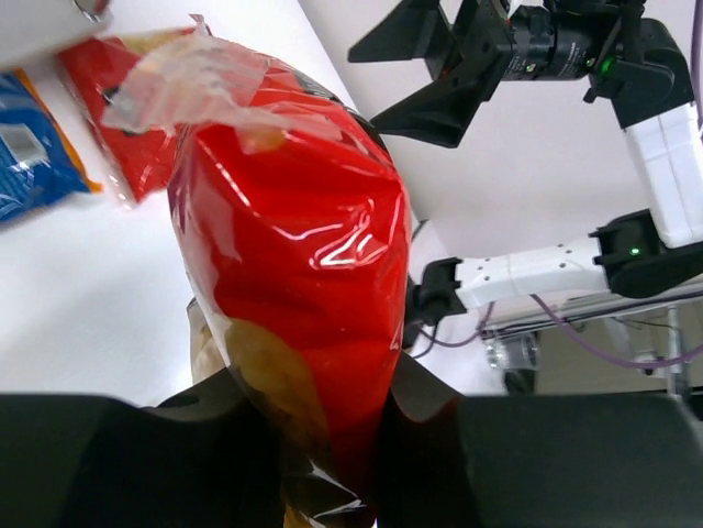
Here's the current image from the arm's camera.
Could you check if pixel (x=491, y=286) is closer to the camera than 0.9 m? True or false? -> True
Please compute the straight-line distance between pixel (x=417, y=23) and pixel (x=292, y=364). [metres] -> 0.405 m
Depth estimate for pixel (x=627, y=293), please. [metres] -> 0.529 m
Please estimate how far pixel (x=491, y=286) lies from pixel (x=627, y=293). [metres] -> 0.166 m
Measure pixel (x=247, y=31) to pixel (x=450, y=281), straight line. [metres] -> 0.507 m
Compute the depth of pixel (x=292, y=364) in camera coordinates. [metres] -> 0.075 m
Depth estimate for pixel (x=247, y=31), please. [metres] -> 0.682 m
